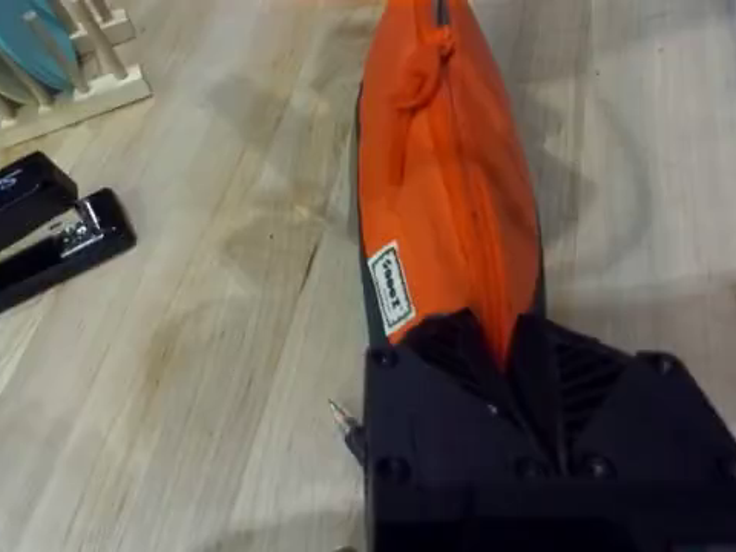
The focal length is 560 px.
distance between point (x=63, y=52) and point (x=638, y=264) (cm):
35.9
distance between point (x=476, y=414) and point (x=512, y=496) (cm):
3.7
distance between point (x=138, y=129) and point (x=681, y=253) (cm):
32.9
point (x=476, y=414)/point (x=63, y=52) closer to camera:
point (x=476, y=414)
